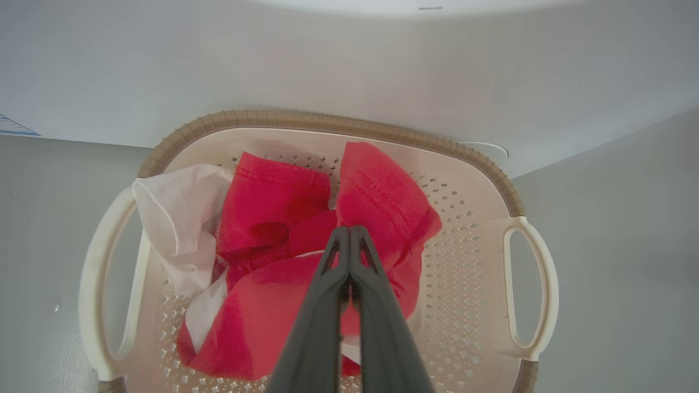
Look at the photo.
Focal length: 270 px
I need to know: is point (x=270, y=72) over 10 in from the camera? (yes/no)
No.
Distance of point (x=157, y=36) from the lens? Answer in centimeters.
13.6 cm.
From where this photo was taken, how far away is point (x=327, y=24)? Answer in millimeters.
130 mm.
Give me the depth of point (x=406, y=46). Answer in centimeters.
14.1 cm.
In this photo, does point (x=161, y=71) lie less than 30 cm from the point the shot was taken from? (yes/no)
Yes.
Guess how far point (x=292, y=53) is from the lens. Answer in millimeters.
148 mm.
